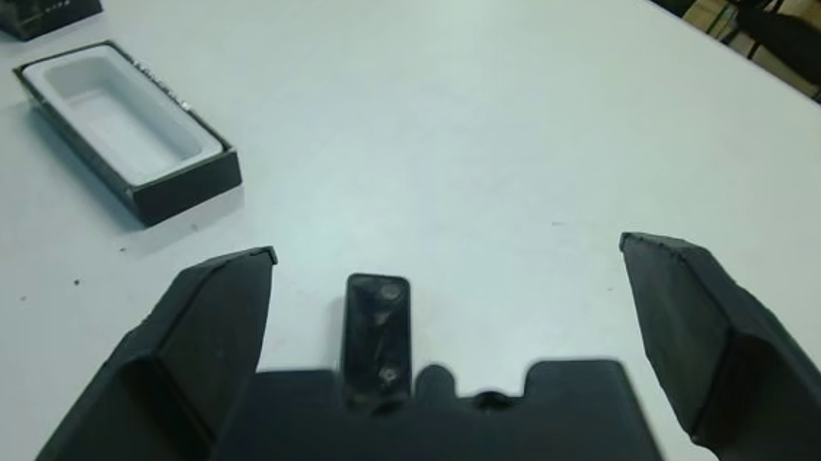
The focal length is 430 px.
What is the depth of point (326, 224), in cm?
21.8
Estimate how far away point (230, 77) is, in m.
0.264
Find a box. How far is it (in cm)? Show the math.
Pixel: (150, 149)
Edges: (89, 165), (167, 87)
Span in the image = sqrt((167 - 89)^2 + (165 - 87)^2) = 110 px
True span ≈ 5.3 cm
Depth = focal length * true span / span in the image = 430 * 5.3 / 110 = 20.7 cm
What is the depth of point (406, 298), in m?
0.188
